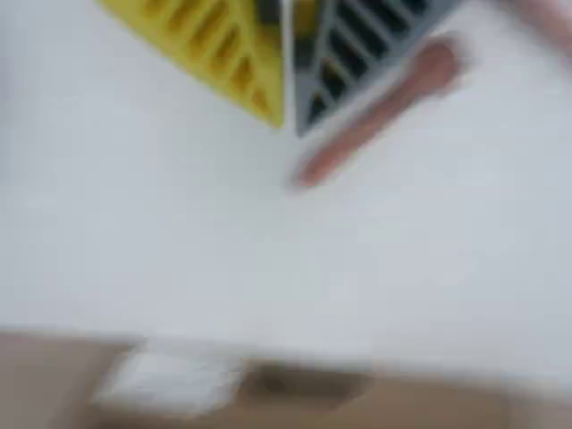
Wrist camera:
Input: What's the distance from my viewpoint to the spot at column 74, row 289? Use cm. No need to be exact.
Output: About 27 cm.
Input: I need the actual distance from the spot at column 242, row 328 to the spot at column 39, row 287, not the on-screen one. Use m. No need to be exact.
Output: Looks like 0.14 m.
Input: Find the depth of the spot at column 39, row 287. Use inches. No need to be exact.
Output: It's roughly 11 in from the lens.
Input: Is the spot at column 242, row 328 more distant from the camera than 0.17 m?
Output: yes
